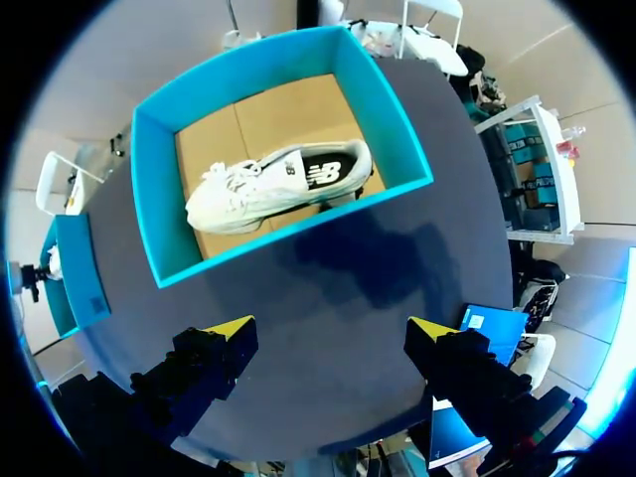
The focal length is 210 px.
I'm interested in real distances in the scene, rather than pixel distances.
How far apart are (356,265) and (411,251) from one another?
11.1 centimetres

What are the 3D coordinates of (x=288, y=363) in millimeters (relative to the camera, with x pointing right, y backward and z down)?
(-87, -363, 237)

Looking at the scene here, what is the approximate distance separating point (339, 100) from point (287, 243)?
292 mm

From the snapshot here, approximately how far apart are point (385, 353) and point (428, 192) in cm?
34.0

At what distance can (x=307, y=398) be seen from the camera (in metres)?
0.37

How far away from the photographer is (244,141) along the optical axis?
323 mm

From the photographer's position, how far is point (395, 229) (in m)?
0.37

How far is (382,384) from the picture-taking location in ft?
1.28

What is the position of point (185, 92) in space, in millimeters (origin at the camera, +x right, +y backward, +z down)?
(-243, -211, -251)

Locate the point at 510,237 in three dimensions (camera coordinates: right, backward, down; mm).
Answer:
(1176, -1012, -48)

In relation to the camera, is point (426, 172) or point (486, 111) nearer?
point (426, 172)

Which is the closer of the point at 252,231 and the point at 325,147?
the point at 325,147

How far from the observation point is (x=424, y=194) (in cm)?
37.2

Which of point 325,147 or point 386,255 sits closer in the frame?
point 325,147

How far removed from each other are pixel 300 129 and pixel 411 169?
0.692ft

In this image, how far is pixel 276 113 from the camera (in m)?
0.33

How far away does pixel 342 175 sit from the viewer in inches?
11.81

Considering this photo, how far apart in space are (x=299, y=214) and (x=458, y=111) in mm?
467

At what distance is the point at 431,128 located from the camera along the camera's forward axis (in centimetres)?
36.8

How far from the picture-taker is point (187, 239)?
0.29 meters

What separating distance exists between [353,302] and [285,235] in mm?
214

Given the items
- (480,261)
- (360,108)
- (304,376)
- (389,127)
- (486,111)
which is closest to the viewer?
(389,127)

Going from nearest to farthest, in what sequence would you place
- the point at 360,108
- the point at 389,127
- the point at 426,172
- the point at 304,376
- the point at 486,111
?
the point at 426,172 → the point at 389,127 → the point at 360,108 → the point at 304,376 → the point at 486,111
